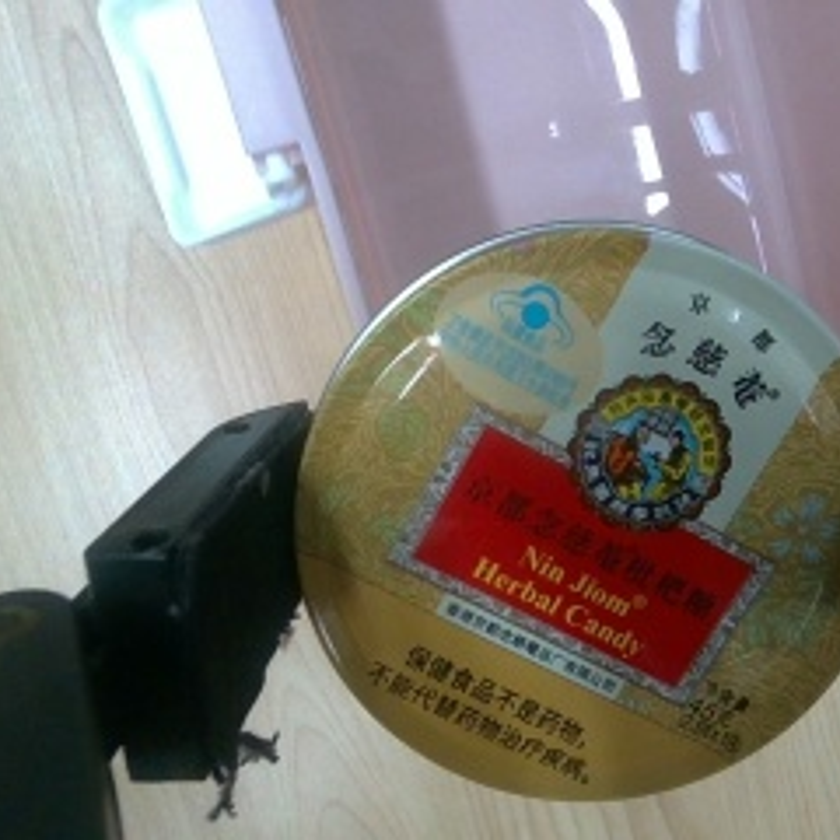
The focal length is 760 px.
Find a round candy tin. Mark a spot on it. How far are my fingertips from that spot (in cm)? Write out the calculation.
Where the fingertips would meet: pixel (566, 463), depth ~ 11.2 cm
Round candy tin: pixel (596, 498), depth ~ 8.2 cm
Forward = object depth - fingertip depth = 8.2 - 11.2 = -3.0 cm
Right of the fingertips ~ 0.1 cm
Down from the fingertips ~ 0.2 cm
Straight-line distance = sqrt(forward**2 + right**2 + down**2) = sqrt((-3.0)**2 + 0.1**2 + 0.2**2) = 3.0 cm
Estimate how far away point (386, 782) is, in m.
0.268
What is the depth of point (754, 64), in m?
0.254
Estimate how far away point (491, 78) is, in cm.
24.4
